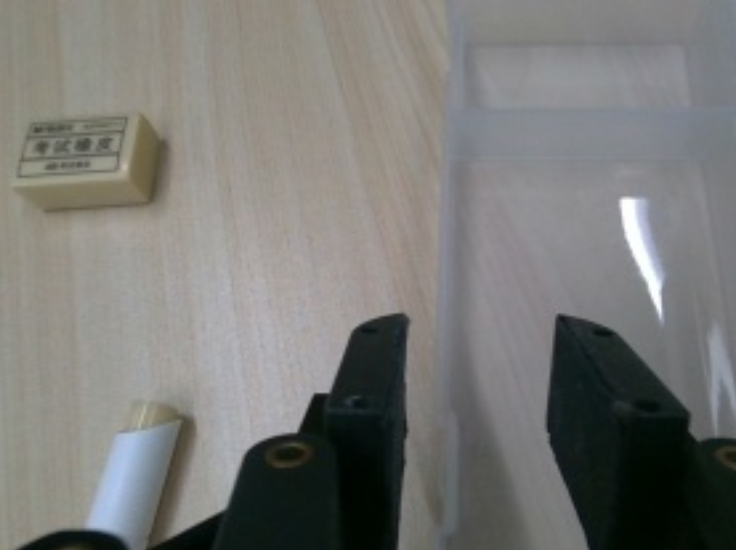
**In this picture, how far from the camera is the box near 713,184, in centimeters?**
~15.2 cm.

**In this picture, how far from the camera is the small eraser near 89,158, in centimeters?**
~15.1 cm.

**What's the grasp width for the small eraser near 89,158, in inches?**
~1.0 in.

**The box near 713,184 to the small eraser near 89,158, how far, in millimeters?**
~165 mm.

